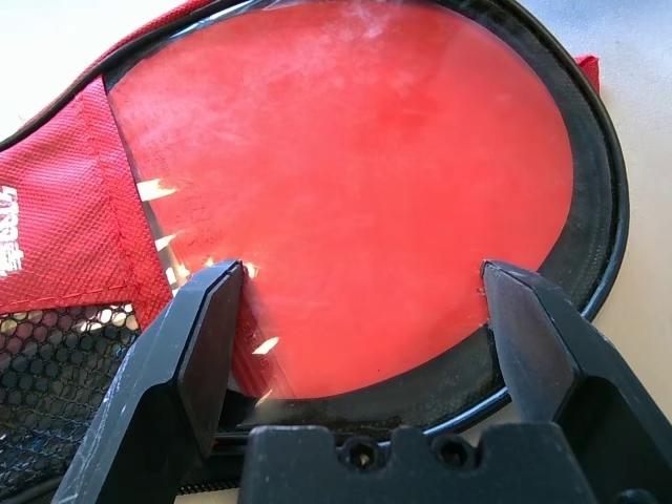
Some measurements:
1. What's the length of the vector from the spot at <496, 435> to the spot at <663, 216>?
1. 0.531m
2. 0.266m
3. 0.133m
3
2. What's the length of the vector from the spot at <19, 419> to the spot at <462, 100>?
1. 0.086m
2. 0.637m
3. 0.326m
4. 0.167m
4
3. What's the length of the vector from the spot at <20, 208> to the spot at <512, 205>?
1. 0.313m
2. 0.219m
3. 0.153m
3
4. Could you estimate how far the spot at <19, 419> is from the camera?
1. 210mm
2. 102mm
2
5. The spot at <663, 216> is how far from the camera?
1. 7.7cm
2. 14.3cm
2
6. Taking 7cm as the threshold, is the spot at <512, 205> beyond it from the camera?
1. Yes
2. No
1
